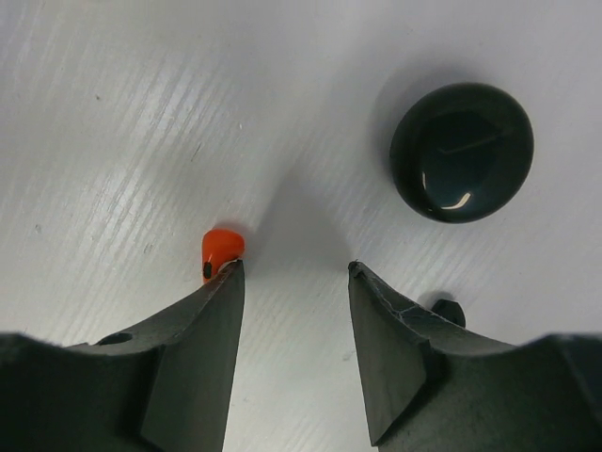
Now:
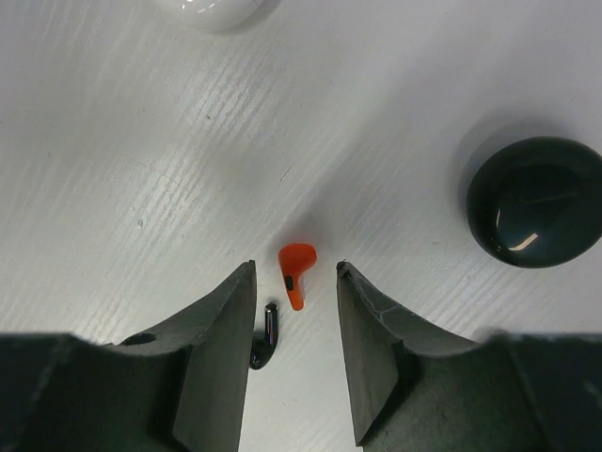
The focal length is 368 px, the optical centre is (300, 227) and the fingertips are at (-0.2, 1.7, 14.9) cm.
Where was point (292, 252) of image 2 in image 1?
[215, 238]
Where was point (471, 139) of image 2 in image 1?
[388, 94]
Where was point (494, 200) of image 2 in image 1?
[416, 155]
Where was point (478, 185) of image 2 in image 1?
[399, 142]
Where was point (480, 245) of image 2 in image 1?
[409, 205]
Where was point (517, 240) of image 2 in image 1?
[450, 198]
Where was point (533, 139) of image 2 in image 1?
[448, 87]
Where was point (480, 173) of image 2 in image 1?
[400, 129]
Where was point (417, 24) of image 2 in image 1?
out of view
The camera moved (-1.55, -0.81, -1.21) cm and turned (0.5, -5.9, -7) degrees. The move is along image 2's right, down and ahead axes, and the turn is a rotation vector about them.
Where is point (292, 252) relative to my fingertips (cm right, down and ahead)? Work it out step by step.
Match in image 1: (215, 238)
Lens distortion: small
Without the rotation = (215, 238) rotated by (-0.5, 5.9, 7) degrees = (253, 233)
Parallax in x = 253 - 292 = -39 px
Pixels from centre = 253 - 300 = -47 px
Depth = (focal length × move right - pixels from centre × move ahead) / parallax = (368 × (-1.55) - (-47) × (-1.21)) / (-39) = (-570.4 - 56.87) / (-39) = -627.27 / (-39) = 16.1 cm
Right of the camera = (x - centre x) × depth / focal length = (292 - 300) × 16.1 / 368 = -0.4 cm
Down from the camera = (y - centre y) × depth / focal length = (252 - 227) × 16.1 / 368 = 1.1 cm
Offset = (right, down, depth) - fingertips = (-0.4, 1.1, 16.1) - (-0.2, 1.7, 14.9) = (-0.2, -0.6, 1.2) cm
Would closing now pinch that exact spot? maybe
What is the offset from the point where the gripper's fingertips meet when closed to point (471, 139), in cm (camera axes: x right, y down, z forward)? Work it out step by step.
Match in image 1: (388, 94)
Lens distortion: small
Without the rotation = (388, 94) rotated by (-0.5, 5.9, 7) degrees = (445, 108)
Parallax in y = 108 - 139 = -31 px
Pixels from centre = 108 - 227 = -119 px
Depth = (focal length × move down - pixels from centre × move ahead) / parallax = (368 × (-0.81) - (-119) × (-1.21)) / (-31) = (-298.08 - 143.99) / (-31) = -442.07 / (-31) = 14.3 cm
Right of the camera = (x - centre x) × depth / focal length = (471 - 300) × 14.3 / 368 = 6.6 cm
Down from the camera = (y - centre y) × depth / focal length = (139 - 227) × 14.3 / 368 = -3.4 cm
Offset = (right, down, depth) - fingertips = (6.6, -3.4, 14.3) - (-0.2, 1.7, 14.9) = (6.8, -5.1, -0.6) cm
Would closing now pinch that exact spot? no
